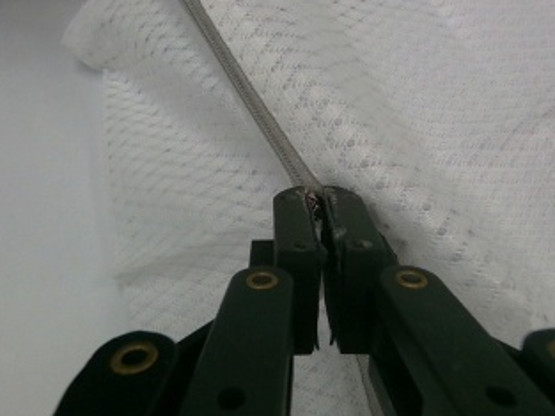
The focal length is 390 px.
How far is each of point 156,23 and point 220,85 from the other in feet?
0.154

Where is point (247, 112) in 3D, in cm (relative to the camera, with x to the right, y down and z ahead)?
(-1.0, -3.2, 12.9)

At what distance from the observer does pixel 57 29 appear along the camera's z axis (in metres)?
0.218

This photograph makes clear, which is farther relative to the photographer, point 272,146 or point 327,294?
point 272,146

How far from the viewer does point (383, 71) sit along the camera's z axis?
0.505 feet

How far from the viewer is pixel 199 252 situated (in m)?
0.133

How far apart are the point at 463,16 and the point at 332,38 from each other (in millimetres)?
59

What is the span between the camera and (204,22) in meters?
0.129

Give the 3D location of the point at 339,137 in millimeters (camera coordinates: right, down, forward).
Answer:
(17, -20, 107)

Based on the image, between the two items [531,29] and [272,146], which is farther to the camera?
[531,29]

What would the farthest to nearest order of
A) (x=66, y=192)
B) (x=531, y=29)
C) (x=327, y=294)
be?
(x=66, y=192)
(x=531, y=29)
(x=327, y=294)

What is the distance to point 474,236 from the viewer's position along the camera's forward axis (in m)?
0.119

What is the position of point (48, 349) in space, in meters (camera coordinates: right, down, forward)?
(-0.084, 0.052, 0.145)

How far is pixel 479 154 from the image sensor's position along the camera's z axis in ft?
0.434

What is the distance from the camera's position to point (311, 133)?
0.365ft

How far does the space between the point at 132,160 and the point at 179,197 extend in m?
0.039

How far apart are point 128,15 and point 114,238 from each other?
95mm

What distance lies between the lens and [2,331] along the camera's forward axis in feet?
0.500

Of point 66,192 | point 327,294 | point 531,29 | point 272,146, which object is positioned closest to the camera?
point 327,294

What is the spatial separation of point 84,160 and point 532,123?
0.183 meters

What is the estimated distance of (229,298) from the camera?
0.220 ft

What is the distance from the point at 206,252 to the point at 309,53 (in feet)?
0.237

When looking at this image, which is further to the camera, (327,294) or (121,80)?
(121,80)
